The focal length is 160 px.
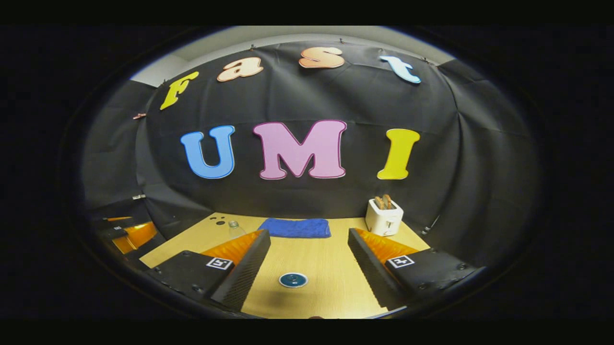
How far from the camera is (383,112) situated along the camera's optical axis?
0.630 metres

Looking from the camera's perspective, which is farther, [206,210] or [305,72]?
[206,210]

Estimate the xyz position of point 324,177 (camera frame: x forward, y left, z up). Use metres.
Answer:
(0.734, -0.077, -0.003)

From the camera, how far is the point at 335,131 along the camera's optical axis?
2.189ft

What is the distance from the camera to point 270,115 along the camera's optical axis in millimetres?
665

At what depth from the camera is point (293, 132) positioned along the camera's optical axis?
0.687 m

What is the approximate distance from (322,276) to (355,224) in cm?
44.8

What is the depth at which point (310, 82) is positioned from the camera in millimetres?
614

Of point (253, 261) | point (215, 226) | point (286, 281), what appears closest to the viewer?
point (253, 261)

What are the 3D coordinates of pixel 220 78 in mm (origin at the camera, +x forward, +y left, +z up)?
(591, 498, 634)

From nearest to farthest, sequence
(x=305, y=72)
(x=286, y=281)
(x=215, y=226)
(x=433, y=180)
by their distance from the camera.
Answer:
(x=286, y=281) → (x=305, y=72) → (x=433, y=180) → (x=215, y=226)

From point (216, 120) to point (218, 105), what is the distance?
0.332 feet

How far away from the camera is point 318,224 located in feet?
2.682

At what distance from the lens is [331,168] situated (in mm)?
719

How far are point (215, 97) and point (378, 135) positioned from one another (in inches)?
34.73

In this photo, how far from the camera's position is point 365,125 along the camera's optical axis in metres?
0.652

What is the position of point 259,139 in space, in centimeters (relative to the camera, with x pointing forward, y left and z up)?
(69.2, 23.1, 20.3)

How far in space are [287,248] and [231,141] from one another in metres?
0.652

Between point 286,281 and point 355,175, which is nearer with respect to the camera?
point 286,281

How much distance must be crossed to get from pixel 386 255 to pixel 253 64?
3.192 ft

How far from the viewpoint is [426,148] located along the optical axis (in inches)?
25.28

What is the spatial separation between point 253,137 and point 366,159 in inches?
22.06

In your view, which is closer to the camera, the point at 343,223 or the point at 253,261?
the point at 253,261
